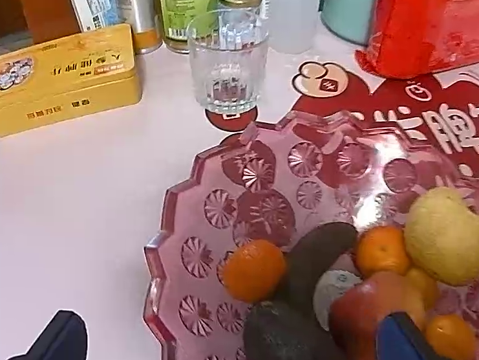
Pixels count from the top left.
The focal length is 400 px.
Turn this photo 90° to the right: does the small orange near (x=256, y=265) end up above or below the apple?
above

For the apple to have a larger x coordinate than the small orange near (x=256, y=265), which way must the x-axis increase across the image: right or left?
right

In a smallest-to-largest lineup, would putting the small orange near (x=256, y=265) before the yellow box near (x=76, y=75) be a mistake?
no

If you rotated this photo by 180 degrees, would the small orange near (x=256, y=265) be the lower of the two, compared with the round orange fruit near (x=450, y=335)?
yes

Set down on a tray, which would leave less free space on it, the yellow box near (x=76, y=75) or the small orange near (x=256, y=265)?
the yellow box

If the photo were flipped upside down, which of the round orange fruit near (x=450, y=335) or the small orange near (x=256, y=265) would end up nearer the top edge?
the round orange fruit

